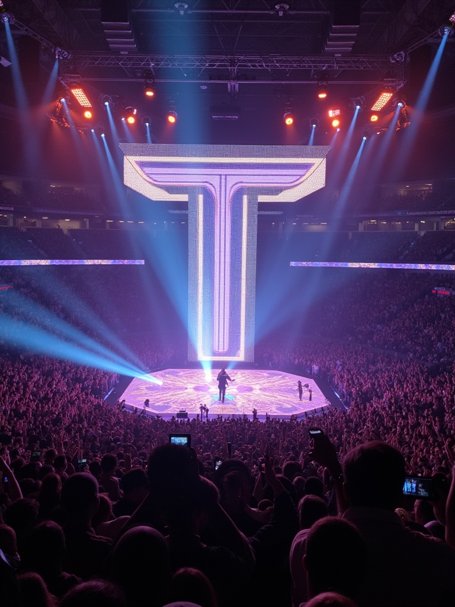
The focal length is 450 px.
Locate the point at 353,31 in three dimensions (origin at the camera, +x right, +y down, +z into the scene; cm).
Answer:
(347, -750, 1235)

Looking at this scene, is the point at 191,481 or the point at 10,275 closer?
the point at 191,481

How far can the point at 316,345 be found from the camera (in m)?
28.4

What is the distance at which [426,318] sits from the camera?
26.9 meters

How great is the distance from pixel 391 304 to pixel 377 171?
13.0 meters

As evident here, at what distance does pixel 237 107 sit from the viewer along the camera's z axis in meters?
17.8

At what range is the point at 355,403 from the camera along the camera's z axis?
694 inches

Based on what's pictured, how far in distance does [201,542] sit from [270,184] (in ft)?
66.2

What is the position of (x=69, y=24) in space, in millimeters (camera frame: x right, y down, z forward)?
(-5912, -10398, 16719)

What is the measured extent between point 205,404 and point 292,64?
1369 centimetres

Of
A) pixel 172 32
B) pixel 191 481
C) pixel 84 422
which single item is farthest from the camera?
pixel 172 32

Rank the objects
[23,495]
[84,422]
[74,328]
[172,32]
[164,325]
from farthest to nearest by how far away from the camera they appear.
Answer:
1. [164,325]
2. [74,328]
3. [172,32]
4. [84,422]
5. [23,495]

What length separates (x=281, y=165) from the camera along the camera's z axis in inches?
816

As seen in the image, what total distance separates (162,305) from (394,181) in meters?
21.3

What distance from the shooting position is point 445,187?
3441 centimetres

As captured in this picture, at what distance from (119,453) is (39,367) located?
13.5 meters

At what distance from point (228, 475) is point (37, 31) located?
16.0 meters

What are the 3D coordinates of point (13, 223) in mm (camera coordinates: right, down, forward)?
(-16934, -6347, 35438)

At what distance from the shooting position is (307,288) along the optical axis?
123 feet

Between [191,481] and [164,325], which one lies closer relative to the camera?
[191,481]

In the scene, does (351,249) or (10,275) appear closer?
(10,275)

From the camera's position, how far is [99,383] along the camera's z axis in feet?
67.2

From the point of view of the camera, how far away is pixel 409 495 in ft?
11.5
